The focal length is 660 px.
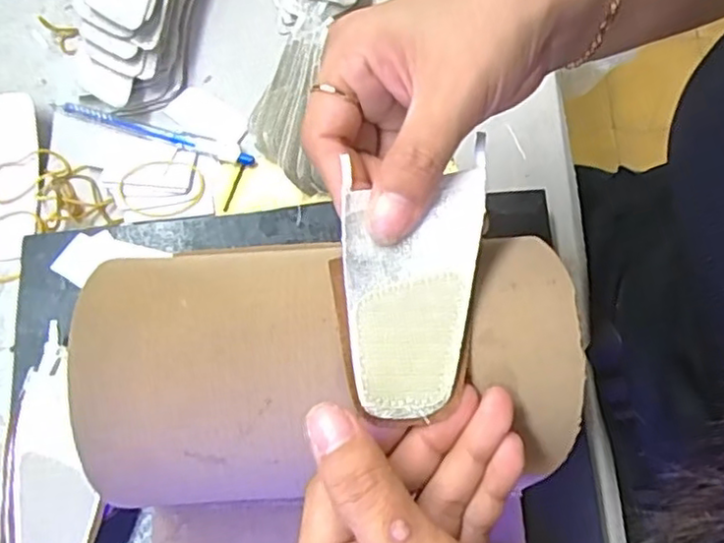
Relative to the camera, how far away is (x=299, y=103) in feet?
1.269

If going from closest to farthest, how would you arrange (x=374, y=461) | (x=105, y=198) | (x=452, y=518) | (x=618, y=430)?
(x=374, y=461)
(x=452, y=518)
(x=618, y=430)
(x=105, y=198)

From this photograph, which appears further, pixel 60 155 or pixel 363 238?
pixel 60 155

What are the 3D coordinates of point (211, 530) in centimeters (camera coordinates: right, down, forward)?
(-7.4, 12.9, 32.7)

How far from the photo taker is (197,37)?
437mm

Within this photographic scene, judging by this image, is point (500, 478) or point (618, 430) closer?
point (500, 478)

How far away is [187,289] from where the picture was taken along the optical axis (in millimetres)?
245

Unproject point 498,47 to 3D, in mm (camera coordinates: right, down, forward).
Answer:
(47, -77, 223)

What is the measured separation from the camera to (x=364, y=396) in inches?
8.70

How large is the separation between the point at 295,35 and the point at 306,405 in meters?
0.259

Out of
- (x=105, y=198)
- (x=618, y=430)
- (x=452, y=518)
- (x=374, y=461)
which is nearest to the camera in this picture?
(x=374, y=461)

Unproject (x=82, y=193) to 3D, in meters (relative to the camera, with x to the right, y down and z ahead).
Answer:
(-0.175, -0.049, 0.412)

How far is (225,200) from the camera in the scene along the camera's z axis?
404 mm

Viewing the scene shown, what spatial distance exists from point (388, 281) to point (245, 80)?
26.1 centimetres

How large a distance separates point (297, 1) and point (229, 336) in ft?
0.887

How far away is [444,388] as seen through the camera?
223mm

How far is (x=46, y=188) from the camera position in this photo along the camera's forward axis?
40.3 cm

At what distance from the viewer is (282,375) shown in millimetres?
232

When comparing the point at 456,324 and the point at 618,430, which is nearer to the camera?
the point at 456,324

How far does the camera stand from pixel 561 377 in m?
0.238

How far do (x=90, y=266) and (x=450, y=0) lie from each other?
0.815 feet

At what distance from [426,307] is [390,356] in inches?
0.85

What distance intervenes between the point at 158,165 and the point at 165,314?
0.195 metres
